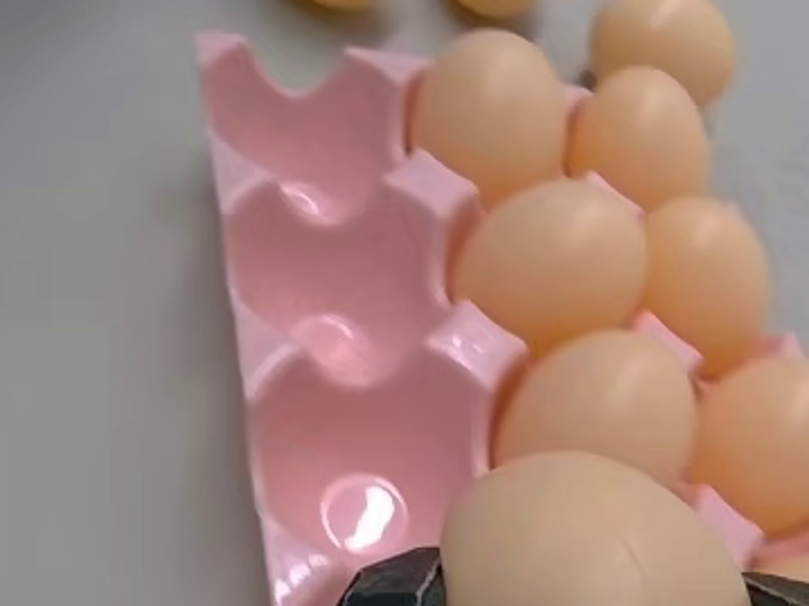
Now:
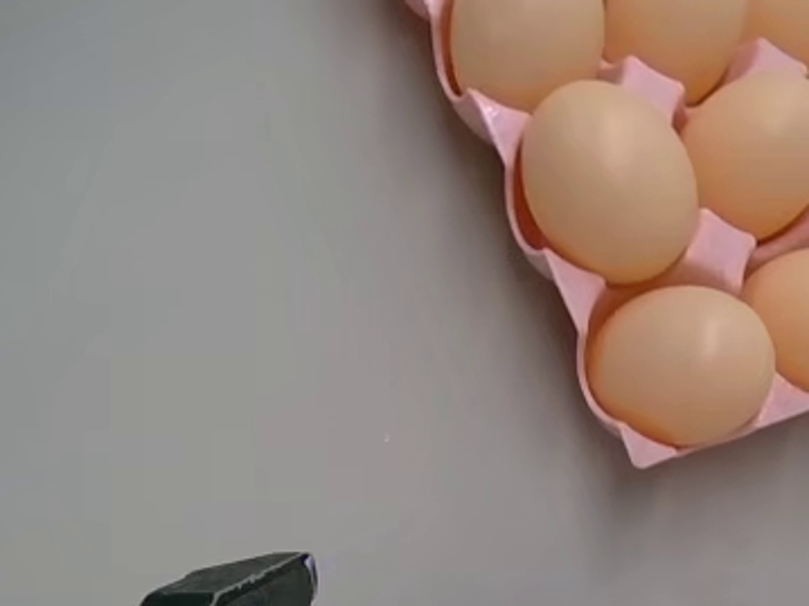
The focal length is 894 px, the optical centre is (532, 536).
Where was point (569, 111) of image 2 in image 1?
hidden
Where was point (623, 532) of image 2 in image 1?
out of view
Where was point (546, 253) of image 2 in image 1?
out of view
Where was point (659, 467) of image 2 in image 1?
out of view
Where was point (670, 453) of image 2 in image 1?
out of view
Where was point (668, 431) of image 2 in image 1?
out of view
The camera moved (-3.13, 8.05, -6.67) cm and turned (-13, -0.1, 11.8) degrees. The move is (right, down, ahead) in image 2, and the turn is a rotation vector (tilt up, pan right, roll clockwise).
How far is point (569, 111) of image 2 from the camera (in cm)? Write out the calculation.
In image 1: hidden, so can't triangulate
Estimated depth ≈ 20.6 cm
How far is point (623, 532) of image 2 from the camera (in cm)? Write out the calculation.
In image 1: out of view, so can't triangulate
Estimated depth ≈ 22.3 cm
